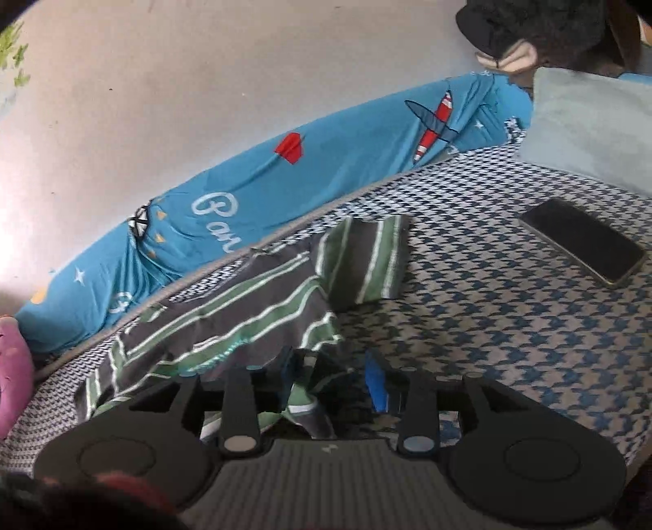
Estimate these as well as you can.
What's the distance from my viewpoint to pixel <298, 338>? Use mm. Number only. 298
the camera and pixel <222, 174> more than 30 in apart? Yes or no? no
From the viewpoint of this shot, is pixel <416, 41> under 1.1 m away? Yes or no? yes
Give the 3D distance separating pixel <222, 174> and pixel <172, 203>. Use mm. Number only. 113
